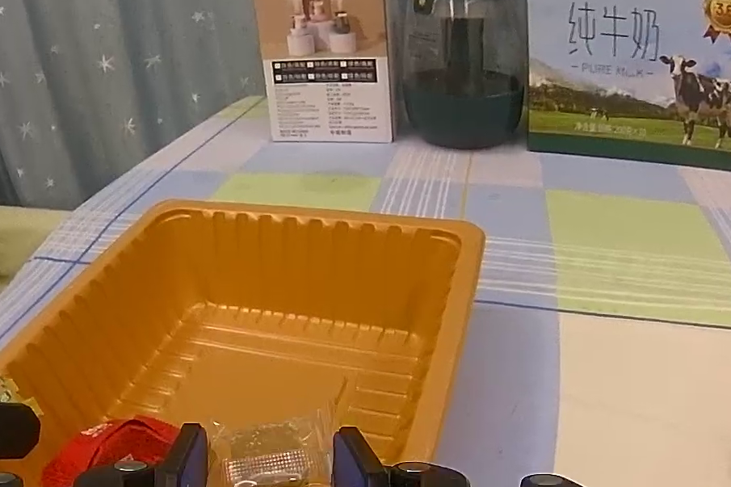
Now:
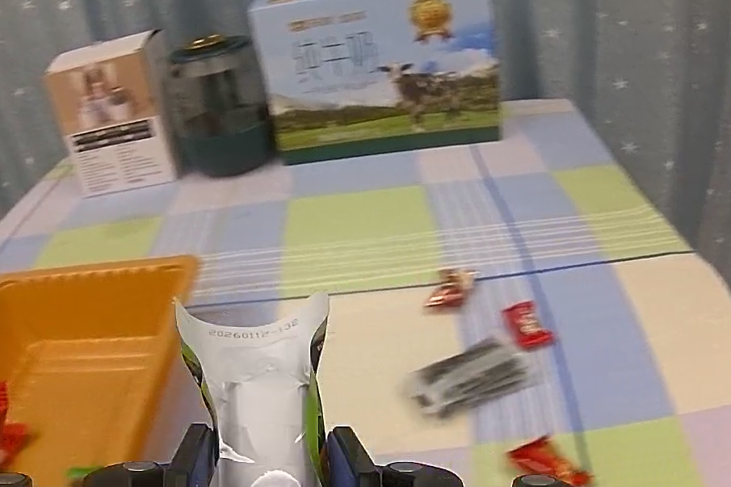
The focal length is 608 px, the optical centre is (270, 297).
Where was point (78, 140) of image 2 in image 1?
[279, 68]
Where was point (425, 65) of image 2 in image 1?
[709, 66]
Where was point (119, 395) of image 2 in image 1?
[330, 404]
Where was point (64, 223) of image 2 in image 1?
[243, 164]
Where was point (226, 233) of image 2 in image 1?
[470, 213]
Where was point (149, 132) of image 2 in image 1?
[372, 74]
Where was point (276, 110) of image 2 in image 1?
[533, 80]
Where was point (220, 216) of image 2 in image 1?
[458, 191]
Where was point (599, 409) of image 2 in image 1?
out of view
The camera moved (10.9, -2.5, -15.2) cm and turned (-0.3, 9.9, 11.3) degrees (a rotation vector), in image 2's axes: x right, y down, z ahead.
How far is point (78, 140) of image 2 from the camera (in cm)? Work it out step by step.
In image 1: (279, 68)
Lens distortion: too large to triangulate
Depth ≈ 74.4 cm
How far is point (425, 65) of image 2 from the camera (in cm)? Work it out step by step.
In image 1: (709, 66)
Lens distortion: too large to triangulate
Depth ≈ 64.4 cm
